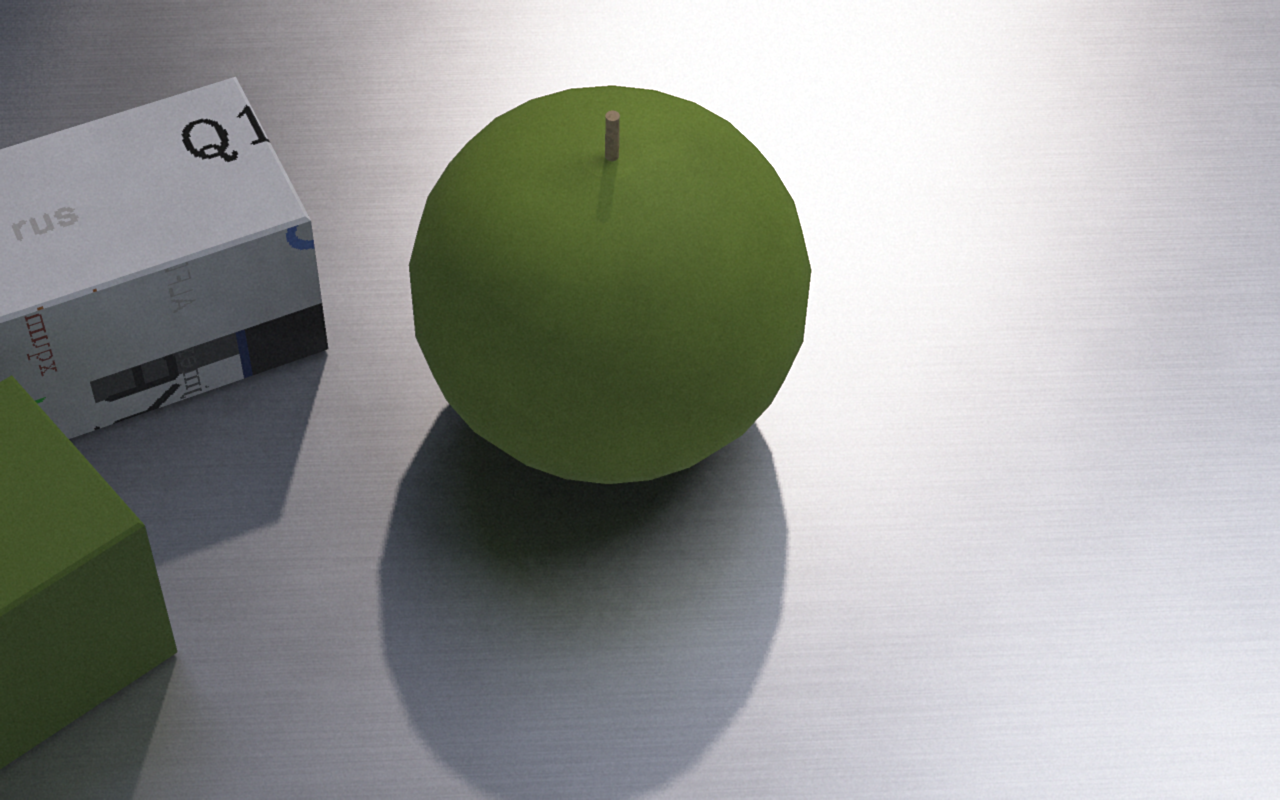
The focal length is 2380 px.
Question: Quick one: the point at <813, 295> or the point at <682, 404>, which is farther out from the camera?
Answer: The point at <813, 295>.

Question: In this picture, how far from the camera is the point at <545, 412>?
Answer: About 42.3 centimeters.

Question: what is distance between the point at <563, 155> and the point at <65, 612>
Answer: About 11.7 centimeters.

Question: If I'm looking through this camera, how far away is the point at <563, 155>?
Answer: About 42.3 centimeters.

